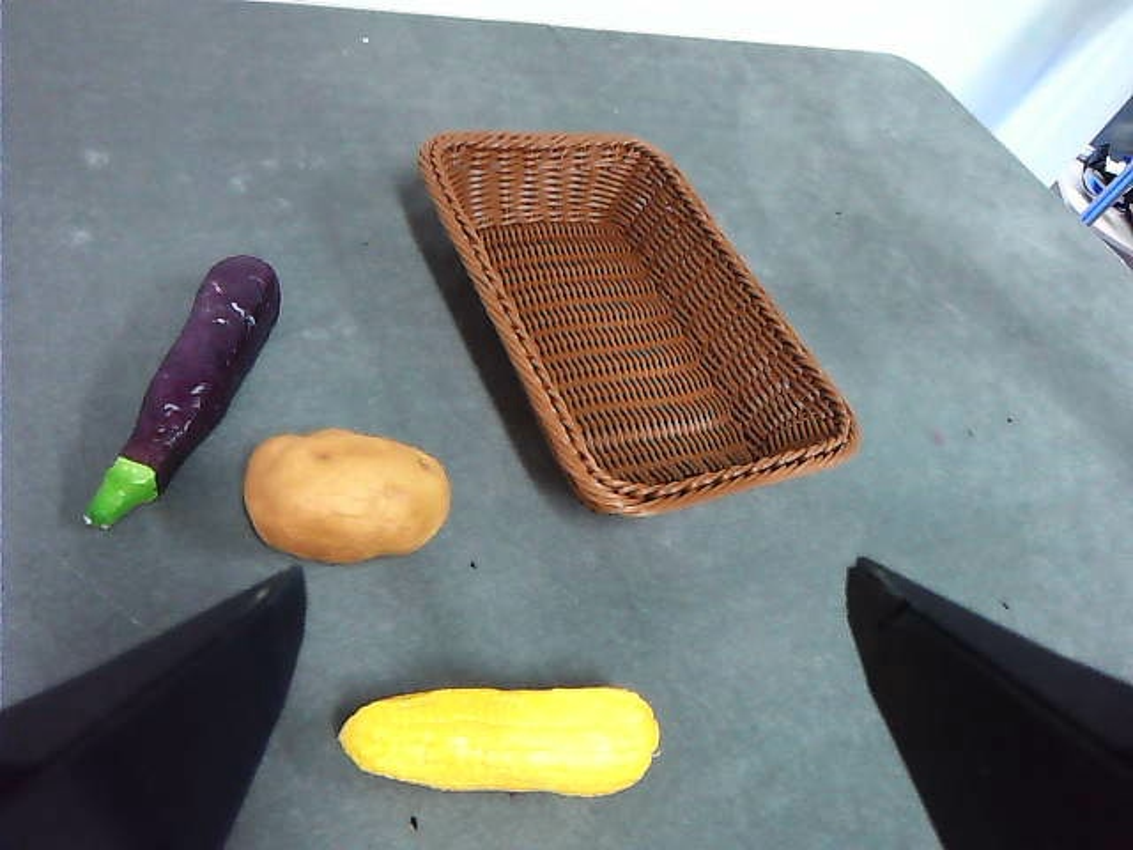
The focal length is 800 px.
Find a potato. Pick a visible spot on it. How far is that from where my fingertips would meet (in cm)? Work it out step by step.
Where the fingertips would meet: pixel (579, 588), depth ≈ 13.3 cm
Potato: pixel (347, 498), depth ≈ 35.4 cm
Forward = object depth - fingertip depth = 35.4 - 13.3 = 22.1 cm
Right of the fingertips ≈ -10.2 cm
Down from the fingertips ≈ 0.5 cm
Straight-line distance = sqrt(forward^2 + right^2 + down^2) = sqrt(22.1^2 + (-10.2)^2 + 0.5^2) = 24.3 cm
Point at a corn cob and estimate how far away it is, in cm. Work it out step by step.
Location: (500, 742)
Edges: (339, 741), (661, 741)
Apparent size = 661 - 339 = 322 px
Physical size ≈ 13.6 cm
Depth = focal length * physical size / apparent size = 800 * 13.6 / 322 = 33.8 cm
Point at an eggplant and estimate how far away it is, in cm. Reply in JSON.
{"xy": [192, 385], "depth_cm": 38.4}
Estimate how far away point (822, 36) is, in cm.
96.8
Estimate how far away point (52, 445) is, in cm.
38.1
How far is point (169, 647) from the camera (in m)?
0.100
